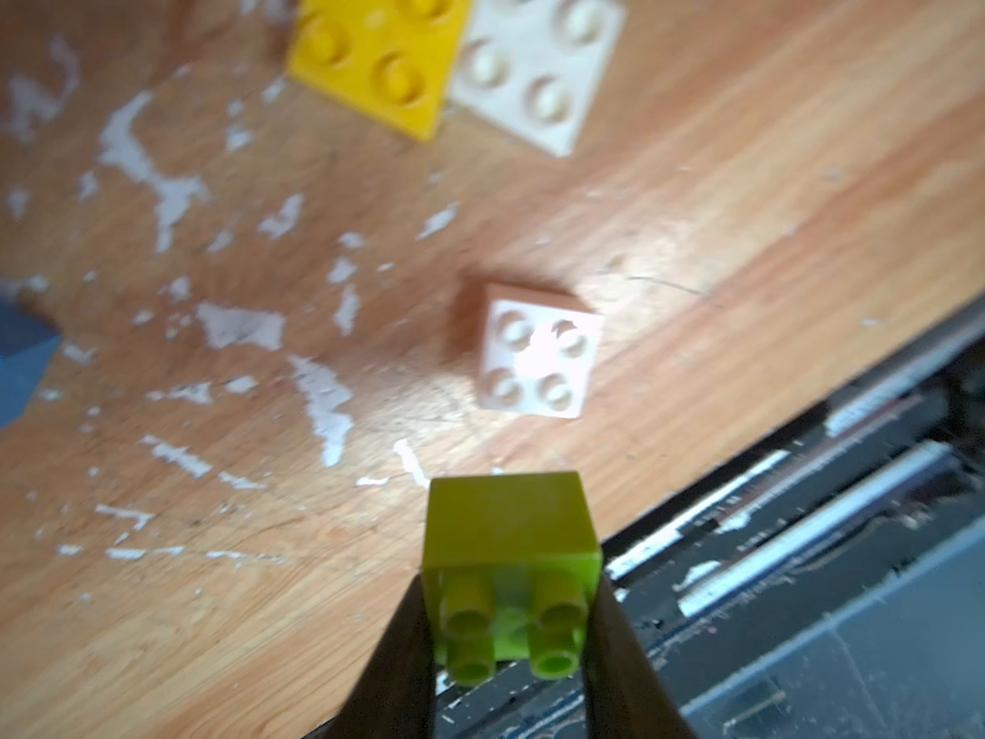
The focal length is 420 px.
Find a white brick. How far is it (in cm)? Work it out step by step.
Location: (538, 355)
Edge pixels: (481, 344), (595, 360)
Size in pixels = √((595 − 481)² + (360 − 344)²) = 115 px
Physical size ≈ 3.4 cm
Depth = focal length × physical size / size in pixels = 420 × 3.4 / 115 = 12.4 cm
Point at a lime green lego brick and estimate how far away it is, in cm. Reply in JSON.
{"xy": [510, 543], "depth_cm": 7.6}
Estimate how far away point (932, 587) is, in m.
0.231
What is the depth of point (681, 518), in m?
0.184
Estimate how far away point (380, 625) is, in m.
0.173
